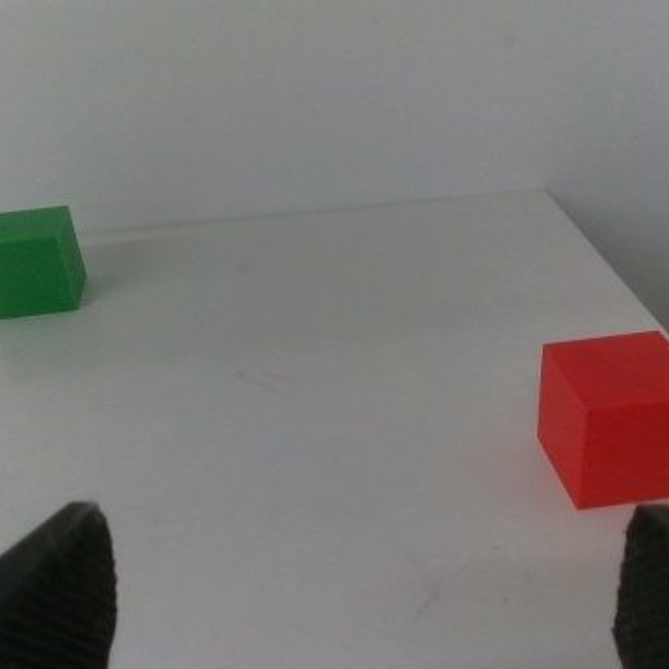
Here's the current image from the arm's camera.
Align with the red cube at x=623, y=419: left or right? right
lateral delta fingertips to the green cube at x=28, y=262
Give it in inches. left 7.3 inches
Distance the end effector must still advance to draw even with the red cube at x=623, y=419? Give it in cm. approx. 18.7 centimetres
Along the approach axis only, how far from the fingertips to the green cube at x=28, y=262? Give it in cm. approx. 38.9 centimetres
